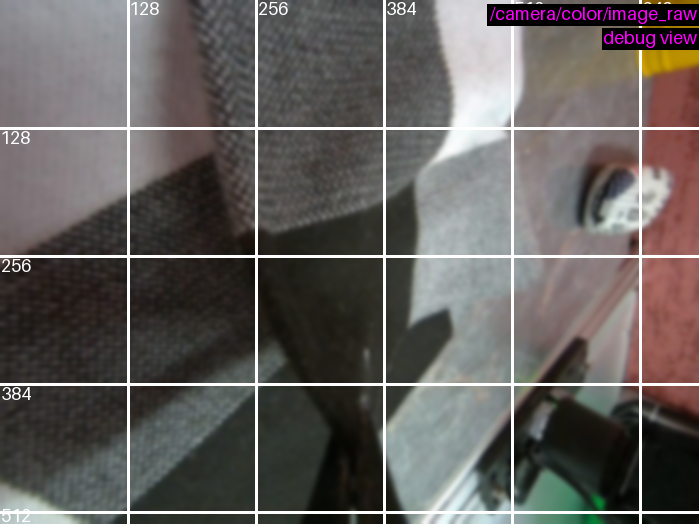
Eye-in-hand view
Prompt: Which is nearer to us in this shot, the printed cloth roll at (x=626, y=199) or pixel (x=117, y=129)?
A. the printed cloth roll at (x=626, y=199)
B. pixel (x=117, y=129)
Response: B. pixel (x=117, y=129)

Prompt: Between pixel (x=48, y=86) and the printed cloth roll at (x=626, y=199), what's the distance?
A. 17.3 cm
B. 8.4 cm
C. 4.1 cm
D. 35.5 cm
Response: D. 35.5 cm

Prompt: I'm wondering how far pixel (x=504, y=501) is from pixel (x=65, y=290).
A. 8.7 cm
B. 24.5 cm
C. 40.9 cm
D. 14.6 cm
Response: C. 40.9 cm

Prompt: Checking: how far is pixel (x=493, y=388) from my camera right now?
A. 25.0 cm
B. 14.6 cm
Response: A. 25.0 cm

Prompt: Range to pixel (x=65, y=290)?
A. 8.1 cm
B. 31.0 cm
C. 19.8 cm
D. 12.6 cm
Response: A. 8.1 cm

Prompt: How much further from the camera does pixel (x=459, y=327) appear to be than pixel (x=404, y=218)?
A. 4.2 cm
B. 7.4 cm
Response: B. 7.4 cm

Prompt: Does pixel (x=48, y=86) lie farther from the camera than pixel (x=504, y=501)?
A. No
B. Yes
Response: A. No

